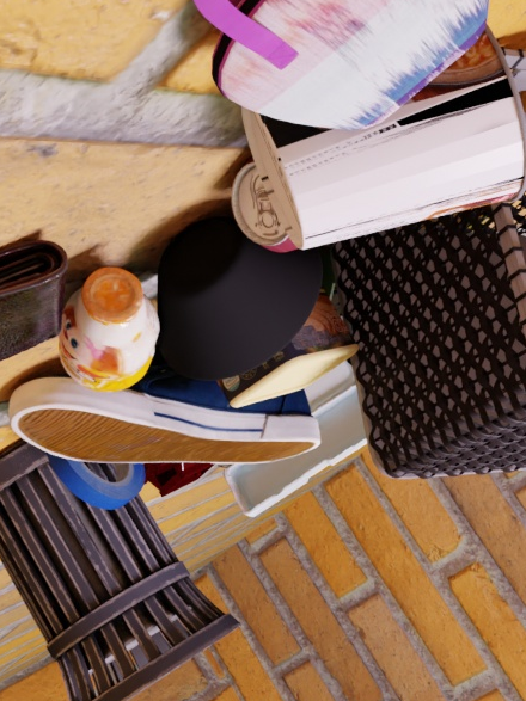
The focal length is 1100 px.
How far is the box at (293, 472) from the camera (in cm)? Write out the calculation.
Edge pixels: (230, 488), (360, 400)
Physical size ≈ 18.3 cm
Size in pixels = √((360 − 230)² + (488 − 400)²) = 157 px
Distance = focal length × physical size ÷ size in pixels = 1100 × 18.3 ÷ 157 = 128.2 cm
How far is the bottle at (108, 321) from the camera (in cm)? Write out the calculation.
Edge pixels: (108, 266), (108, 391)
Physical size ≈ 7.8 cm
Size in pixels = 391 − 266 = 125 px
Distance = focal length × physical size ÷ size in pixels = 1100 × 7.8 ÷ 125 = 68.6 cm
